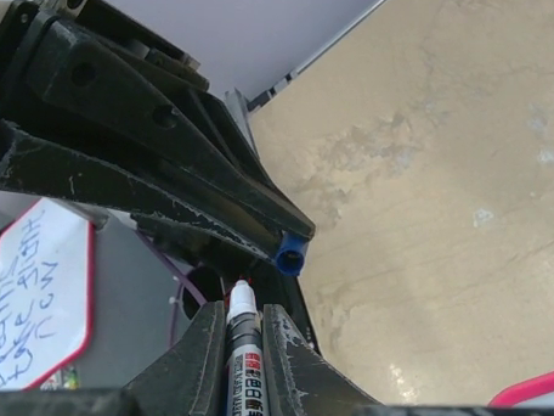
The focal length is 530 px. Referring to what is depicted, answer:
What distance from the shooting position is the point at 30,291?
86.0 centimetres

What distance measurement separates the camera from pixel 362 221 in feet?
1.702

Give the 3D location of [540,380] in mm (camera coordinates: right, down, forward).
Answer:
(99, 65, 200)

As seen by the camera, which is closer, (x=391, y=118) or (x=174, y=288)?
(x=391, y=118)

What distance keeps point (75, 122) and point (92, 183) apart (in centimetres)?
2.1

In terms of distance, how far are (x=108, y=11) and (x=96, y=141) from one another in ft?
0.158

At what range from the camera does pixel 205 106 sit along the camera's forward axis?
22.7 centimetres

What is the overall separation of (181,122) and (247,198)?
4.0 cm

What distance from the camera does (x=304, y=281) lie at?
1.739 ft

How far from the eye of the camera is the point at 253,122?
0.723 metres

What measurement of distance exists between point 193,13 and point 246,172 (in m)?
0.543

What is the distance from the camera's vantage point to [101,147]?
18.0 centimetres

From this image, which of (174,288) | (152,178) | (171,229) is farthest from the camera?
(174,288)

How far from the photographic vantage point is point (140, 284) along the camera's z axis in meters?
0.689

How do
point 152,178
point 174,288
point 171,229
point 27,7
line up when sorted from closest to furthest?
point 27,7, point 152,178, point 171,229, point 174,288

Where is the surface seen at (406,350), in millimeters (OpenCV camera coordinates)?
(104, 116, 427)

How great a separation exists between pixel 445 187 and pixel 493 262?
0.287 feet

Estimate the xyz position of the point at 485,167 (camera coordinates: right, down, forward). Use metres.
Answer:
(0.179, -0.035, 0.462)

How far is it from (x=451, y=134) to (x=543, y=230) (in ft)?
0.441

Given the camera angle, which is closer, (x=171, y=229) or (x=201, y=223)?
(x=201, y=223)

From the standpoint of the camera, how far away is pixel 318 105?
649 mm

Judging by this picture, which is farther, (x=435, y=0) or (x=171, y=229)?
(x=435, y=0)

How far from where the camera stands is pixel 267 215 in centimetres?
21.1
